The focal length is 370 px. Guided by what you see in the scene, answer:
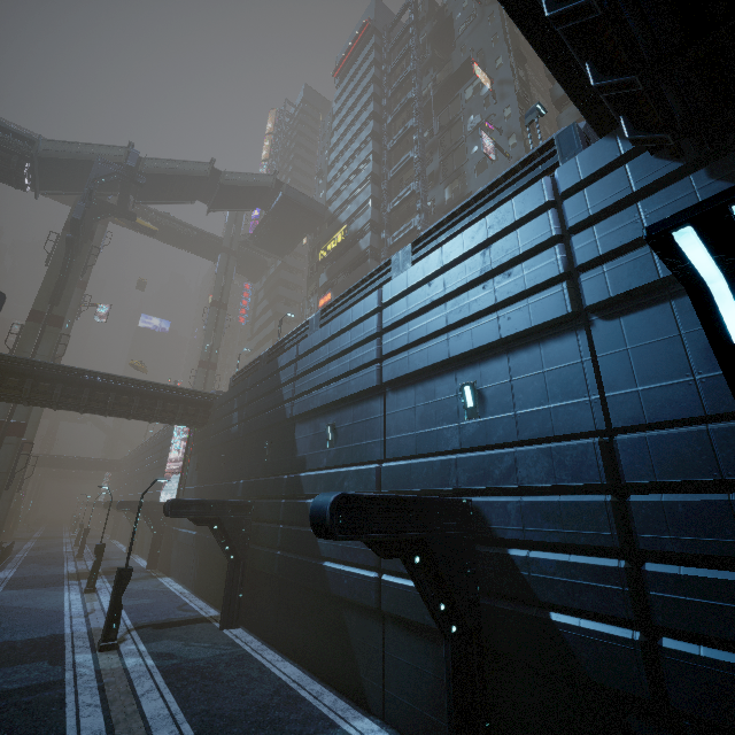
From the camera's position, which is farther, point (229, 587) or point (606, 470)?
point (229, 587)

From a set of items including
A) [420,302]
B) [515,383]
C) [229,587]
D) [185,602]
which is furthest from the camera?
[185,602]

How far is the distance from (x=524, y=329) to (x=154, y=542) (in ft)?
107

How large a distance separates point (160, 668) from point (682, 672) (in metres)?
13.4

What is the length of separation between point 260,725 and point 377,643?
10.2ft

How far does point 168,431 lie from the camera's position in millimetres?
38375

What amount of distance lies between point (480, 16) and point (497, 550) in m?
44.7

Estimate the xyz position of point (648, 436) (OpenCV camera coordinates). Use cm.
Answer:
(436, 108, 571)

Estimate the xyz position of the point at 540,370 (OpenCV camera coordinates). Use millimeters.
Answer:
(3573, 59, 7598)

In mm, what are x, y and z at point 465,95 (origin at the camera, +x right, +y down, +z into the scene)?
(8667, -23973, 32438)

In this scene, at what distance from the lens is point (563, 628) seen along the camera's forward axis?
6.00m

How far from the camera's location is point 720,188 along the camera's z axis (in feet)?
18.8

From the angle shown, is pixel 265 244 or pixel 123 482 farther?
pixel 123 482

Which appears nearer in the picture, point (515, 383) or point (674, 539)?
point (674, 539)

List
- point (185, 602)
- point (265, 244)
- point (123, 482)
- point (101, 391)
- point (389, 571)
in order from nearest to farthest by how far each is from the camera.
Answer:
point (389, 571) → point (185, 602) → point (101, 391) → point (265, 244) → point (123, 482)

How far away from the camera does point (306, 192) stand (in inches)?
2596

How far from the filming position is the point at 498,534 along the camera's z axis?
23.8 ft

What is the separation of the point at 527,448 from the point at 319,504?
4164mm

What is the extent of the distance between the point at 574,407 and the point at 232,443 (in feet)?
64.0

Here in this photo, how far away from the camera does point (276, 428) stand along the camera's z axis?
1739 centimetres

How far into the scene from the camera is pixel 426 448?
9.58 meters

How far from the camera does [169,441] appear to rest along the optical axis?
36.6 metres

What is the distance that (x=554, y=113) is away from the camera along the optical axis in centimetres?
3869
